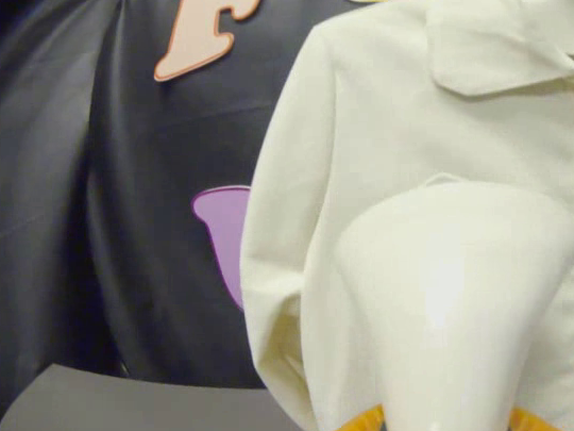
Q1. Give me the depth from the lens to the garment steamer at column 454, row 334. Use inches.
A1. 3.4 inches.

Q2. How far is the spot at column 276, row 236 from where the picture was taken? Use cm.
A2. 18.4 centimeters or so.

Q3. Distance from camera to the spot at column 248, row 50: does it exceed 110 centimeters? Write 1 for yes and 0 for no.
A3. 0

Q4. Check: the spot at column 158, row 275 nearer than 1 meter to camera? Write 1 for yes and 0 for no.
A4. 1

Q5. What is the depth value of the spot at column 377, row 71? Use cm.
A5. I'd say 17.5 centimeters.

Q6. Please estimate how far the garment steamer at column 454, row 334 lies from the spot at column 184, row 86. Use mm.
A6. 588 millimeters or so.

